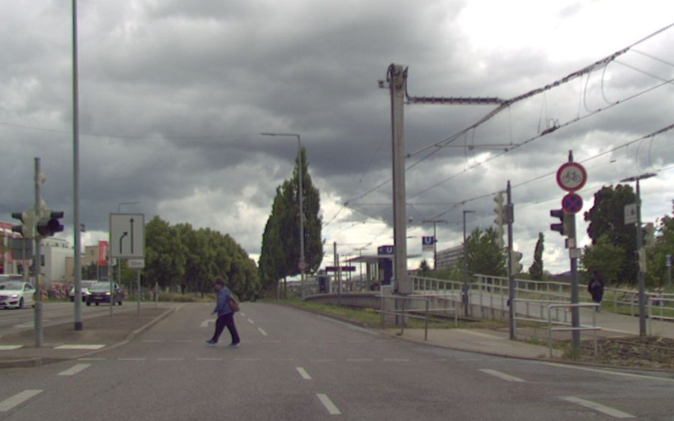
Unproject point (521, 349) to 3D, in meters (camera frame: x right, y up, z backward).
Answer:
(4.02, -2.93, -16.06)

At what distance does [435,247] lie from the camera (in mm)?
45232

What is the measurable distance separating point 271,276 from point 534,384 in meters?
62.9

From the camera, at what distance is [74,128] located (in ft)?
63.7

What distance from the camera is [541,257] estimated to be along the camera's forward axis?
65203 millimetres

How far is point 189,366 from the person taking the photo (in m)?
12.6

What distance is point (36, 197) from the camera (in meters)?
15.6

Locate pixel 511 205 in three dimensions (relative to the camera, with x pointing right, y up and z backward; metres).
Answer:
(4.43, 0.12, -18.96)

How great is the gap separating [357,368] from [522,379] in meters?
2.81

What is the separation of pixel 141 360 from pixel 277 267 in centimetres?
4857

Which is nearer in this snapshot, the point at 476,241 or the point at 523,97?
the point at 523,97

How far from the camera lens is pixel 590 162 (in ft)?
48.7

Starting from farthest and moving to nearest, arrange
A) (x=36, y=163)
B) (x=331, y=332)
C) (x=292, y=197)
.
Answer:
(x=292, y=197) → (x=331, y=332) → (x=36, y=163)

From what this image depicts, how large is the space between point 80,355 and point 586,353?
9.98 m

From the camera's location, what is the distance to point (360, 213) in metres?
52.6

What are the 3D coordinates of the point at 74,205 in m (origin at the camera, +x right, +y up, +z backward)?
(-6.77, 0.12, -19.23)

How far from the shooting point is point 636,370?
12.5 meters

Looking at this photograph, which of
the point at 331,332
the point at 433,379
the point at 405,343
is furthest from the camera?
the point at 331,332

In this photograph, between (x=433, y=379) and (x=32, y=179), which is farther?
(x=32, y=179)

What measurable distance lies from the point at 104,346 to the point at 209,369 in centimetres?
477

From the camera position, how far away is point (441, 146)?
23.7m

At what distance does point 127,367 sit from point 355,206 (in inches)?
1599

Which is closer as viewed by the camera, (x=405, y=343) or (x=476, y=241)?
(x=405, y=343)
